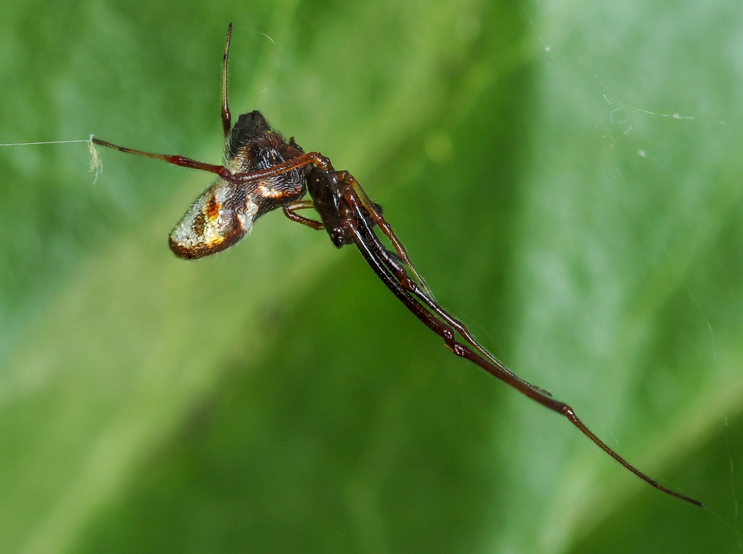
| the surface at x=49, y=158 depth (from camera) | 1.8 cm. |
| 3D distance between the spider near x=341, y=219 and the surface at x=47, y=326 | 0.6 cm. |
| estimated depth of the spider | 1.8 cm. |
